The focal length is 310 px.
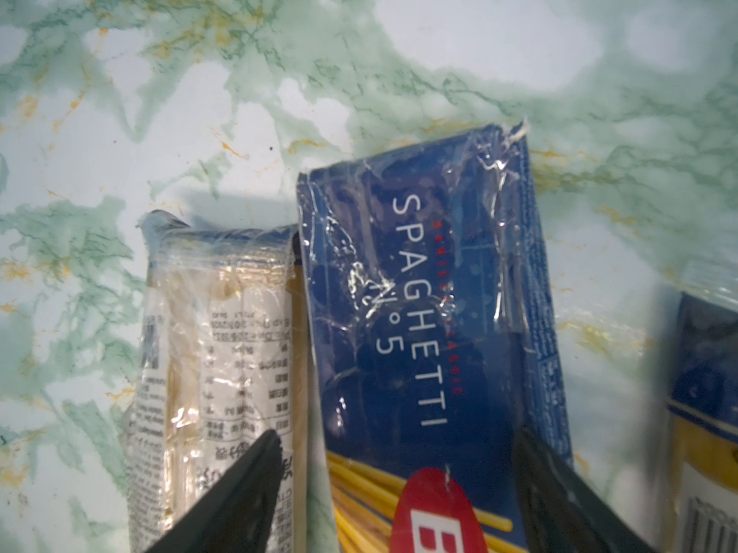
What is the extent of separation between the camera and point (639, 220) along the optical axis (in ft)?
0.319

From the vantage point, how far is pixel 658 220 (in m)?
0.095

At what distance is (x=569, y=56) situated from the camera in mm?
102

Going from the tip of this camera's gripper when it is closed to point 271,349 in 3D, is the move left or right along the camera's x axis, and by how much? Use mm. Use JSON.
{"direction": "left", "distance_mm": 42}

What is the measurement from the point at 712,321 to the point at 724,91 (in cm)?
6.9

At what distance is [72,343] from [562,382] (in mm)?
254

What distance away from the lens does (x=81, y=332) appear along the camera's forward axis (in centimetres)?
19.4

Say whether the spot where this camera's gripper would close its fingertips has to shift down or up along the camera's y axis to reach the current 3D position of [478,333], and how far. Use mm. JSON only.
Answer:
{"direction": "up", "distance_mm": 33}

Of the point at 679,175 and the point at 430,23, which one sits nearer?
the point at 679,175

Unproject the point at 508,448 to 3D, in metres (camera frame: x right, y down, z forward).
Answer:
(0.040, 0.045, 0.085)

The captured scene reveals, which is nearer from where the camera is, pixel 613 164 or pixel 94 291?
pixel 613 164

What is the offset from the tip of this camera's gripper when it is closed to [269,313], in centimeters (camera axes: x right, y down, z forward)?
(-4.3, -3.6, 2.2)

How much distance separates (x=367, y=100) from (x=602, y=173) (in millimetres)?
92

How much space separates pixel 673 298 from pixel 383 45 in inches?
5.43

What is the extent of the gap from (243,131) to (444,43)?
9.6 centimetres

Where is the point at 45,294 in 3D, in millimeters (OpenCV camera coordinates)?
(-190, 10, 202)

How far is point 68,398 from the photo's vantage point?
0.200m

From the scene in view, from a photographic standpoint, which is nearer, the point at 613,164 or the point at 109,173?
the point at 613,164

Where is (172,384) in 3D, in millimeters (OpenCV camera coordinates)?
(-74, 38, 126)

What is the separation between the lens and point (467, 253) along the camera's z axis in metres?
0.086

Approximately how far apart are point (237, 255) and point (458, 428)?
0.093m

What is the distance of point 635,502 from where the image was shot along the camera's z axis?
103 millimetres

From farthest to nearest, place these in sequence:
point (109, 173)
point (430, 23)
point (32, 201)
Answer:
point (32, 201), point (109, 173), point (430, 23)

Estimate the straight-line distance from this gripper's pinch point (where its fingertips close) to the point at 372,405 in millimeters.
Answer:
12

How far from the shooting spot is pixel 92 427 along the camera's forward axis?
0.195 meters

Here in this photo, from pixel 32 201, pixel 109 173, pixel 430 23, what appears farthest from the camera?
pixel 32 201

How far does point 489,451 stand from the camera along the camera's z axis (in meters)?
0.087
